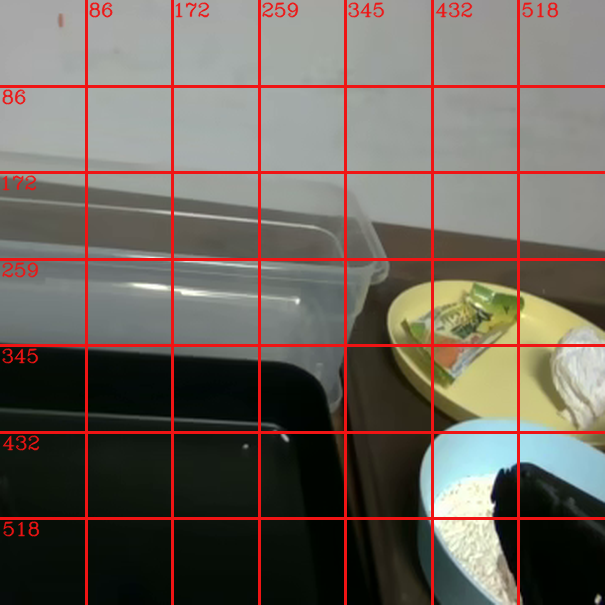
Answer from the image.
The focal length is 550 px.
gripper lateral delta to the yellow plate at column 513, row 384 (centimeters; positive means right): +18.5
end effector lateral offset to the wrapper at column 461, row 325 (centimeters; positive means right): +16.2
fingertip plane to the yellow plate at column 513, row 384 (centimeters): 24.9
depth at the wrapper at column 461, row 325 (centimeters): 42.1
